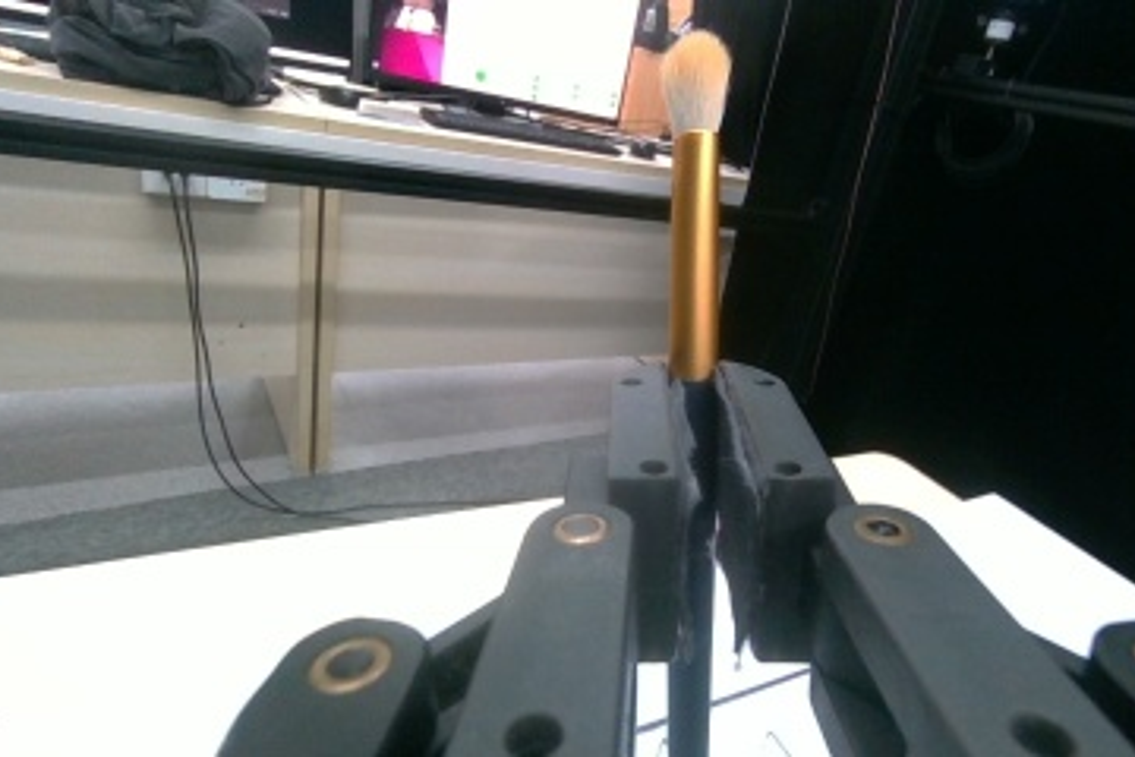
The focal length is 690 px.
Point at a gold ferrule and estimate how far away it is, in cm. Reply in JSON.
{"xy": [695, 212], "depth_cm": 10.9}
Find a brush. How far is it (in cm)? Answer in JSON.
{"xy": [695, 291], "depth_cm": 10.8}
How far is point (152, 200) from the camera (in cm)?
107.6
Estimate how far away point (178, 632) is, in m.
0.30
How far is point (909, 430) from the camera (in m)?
1.43
